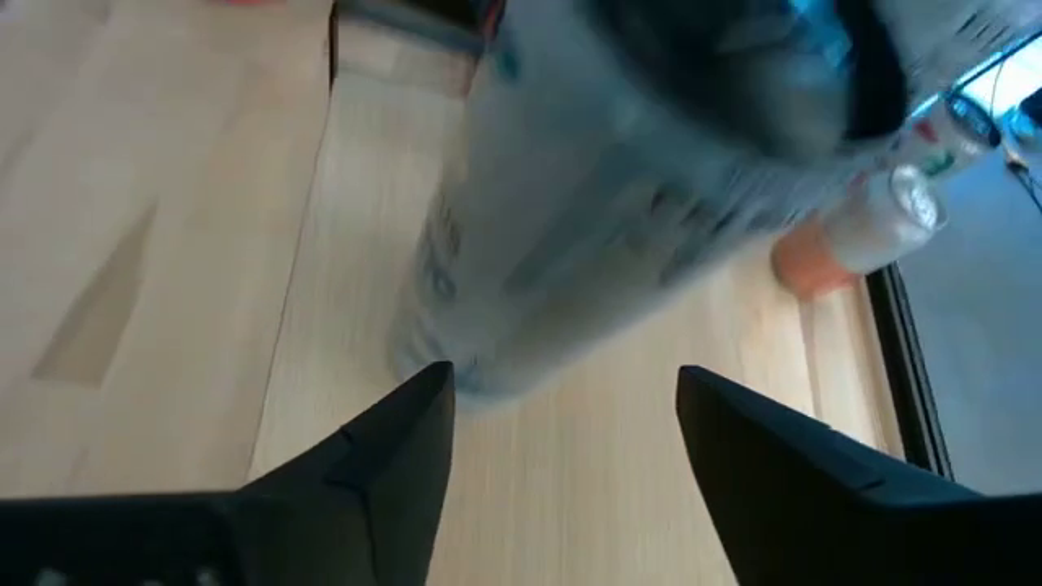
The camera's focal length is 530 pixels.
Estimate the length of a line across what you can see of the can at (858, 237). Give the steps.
True span ≈ 6.1 cm
Edge pixels: (840, 204), (876, 269)
Span in pixels = sqrt((876 - 840)^2 + (269 - 204)^2) = 74 px
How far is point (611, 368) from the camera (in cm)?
21.8
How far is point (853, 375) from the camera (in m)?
0.472
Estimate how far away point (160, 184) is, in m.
0.324
